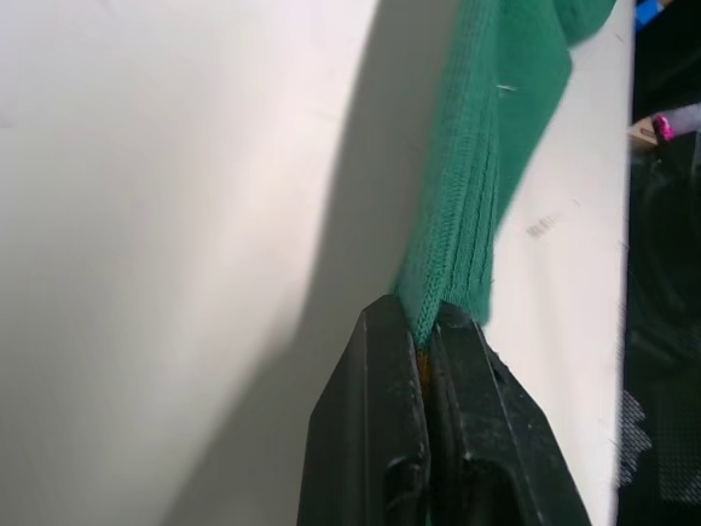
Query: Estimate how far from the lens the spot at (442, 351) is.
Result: 7.1 centimeters.
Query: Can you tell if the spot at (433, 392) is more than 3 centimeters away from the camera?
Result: Yep.
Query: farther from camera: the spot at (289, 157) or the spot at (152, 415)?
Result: The spot at (289, 157).
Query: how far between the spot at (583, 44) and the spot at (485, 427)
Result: 19.7 centimeters.
